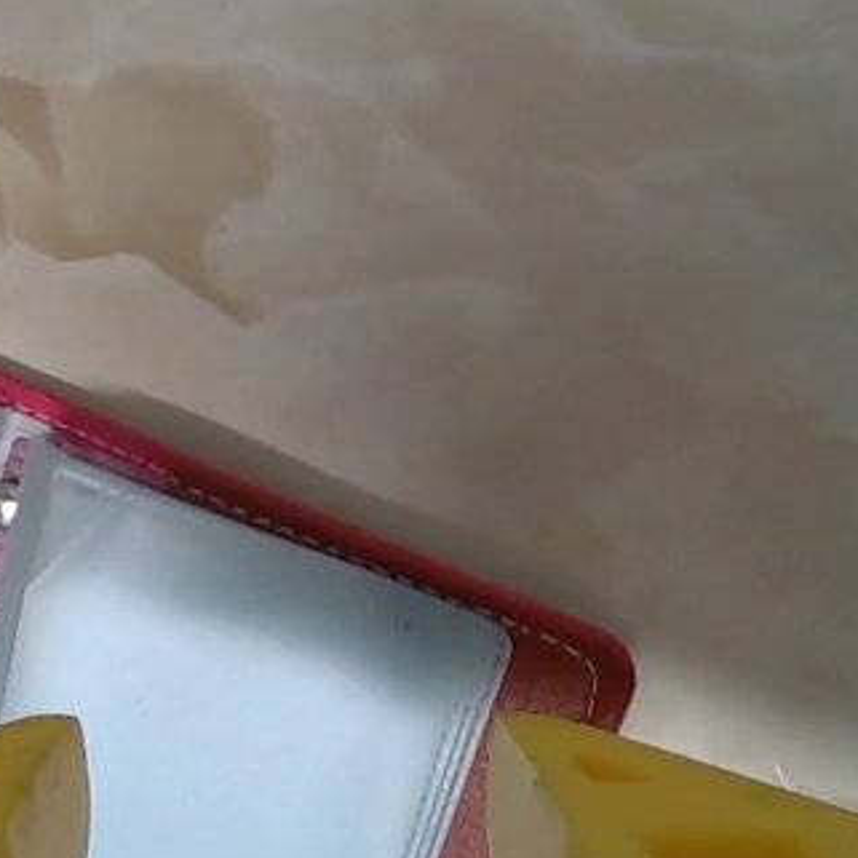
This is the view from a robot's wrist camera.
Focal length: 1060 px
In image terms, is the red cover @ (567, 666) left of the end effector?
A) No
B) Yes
A)
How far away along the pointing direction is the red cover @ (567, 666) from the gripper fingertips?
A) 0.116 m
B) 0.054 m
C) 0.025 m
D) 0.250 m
C)
